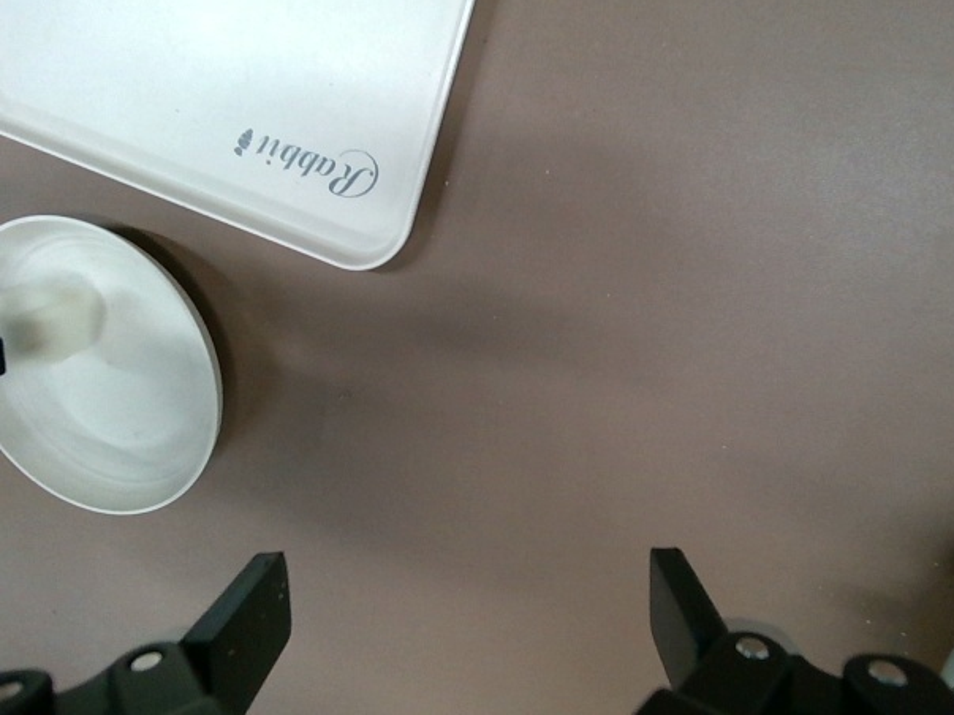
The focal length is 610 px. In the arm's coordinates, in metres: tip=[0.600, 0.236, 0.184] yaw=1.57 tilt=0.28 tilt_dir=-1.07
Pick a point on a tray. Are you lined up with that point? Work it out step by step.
Tray: at (258, 90)
Spot straight below the gripper: (569, 364)
Error right in the image ~ -0.172 m
Error up in the image ~ 0.148 m
Image right, in the arm's axes = (cos(yaw), sin(yaw)) = (cos(1.57), sin(1.57)) = (0.001, 1.000)
Image up, in the arm's axes = (-sin(yaw), cos(yaw)) = (-1.000, 0.001)
Move = error right * image right + error up * image up = -0.172 * (0.001, 1.000) + 0.148 * (-1.000, 0.001) = (-0.148, -0.172) m
Goal = tip + move = (0.600, 0.236) + (-0.148, -0.172) = (0.452, 0.064) m
Distance to move = sqrt((-0.148)**2 + (-0.172)**2) = 0.227 m
Lined up (within 0.02 m)? 0.227 >= 0.02, so no
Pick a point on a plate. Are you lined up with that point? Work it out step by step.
Plate: at (111, 383)
Spot straight below the gripper: (569, 364)
Error right in the image ~ -0.308 m
Error up in the image ~ -0.030 m
Image right, in the arm's axes = (cos(yaw), sin(yaw)) = (cos(1.57), sin(1.57)) = (0.001, 1.000)
Image up, in the arm's axes = (-sin(yaw), cos(yaw)) = (-1.000, 0.001)
Move = error right * image right + error up * image up = -0.308 * (0.001, 1.000) + (-0.030) * (-1.000, 0.001) = (0.030, -0.308) m
Goal = tip + move = (0.600, 0.236) + (0.030, -0.308) = (0.630, -0.072) m
Distance to move = sqrt(0.030**2 + (-0.308)**2) = 0.309 m
Lined up (within 0.02 m)? 0.309 >= 0.02, so no
